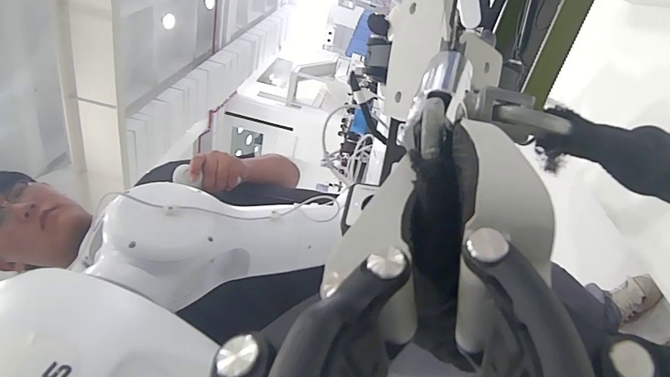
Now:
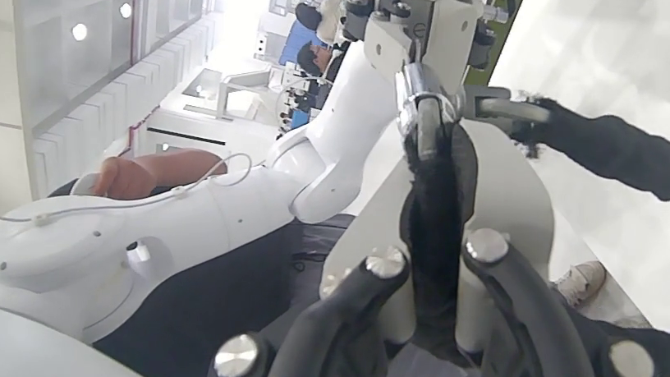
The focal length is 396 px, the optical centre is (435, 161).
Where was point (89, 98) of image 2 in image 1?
[175, 83]
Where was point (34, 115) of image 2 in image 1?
[128, 96]
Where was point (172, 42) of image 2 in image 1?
[250, 32]
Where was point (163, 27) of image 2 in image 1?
[242, 18]
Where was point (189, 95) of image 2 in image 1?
[263, 83]
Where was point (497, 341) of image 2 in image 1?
on the gripper
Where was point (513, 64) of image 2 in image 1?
[577, 77]
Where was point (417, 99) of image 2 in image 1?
moved
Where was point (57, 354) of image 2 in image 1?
[156, 324]
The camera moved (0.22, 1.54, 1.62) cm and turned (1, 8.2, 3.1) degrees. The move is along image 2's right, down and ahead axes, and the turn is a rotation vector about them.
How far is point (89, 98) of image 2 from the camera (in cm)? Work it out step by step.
Match in image 1: (175, 83)
Lens distortion: too large to triangulate
Estimated depth: about 507.5 cm
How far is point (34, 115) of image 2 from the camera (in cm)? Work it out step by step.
Match in image 1: (128, 96)
Lens distortion: too large to triangulate
Estimated depth: about 438.5 cm
